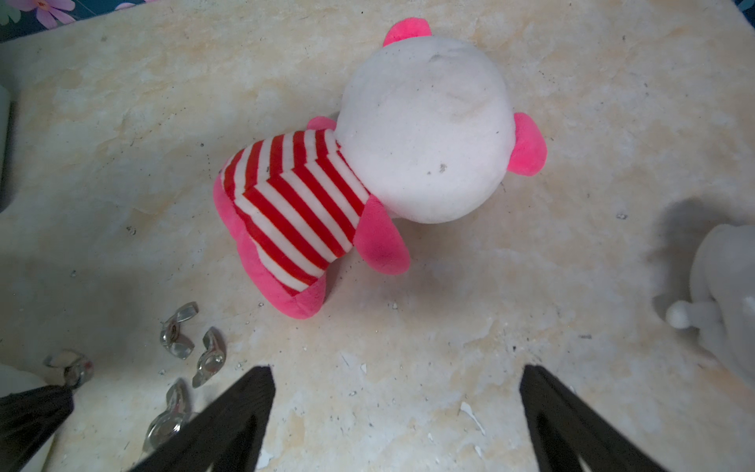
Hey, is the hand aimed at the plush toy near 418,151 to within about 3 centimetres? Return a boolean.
false
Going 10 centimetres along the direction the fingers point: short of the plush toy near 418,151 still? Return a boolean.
false
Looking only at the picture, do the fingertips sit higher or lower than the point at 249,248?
lower
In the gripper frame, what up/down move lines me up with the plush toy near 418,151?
up: 6.1 centimetres
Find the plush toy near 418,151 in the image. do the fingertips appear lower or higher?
lower
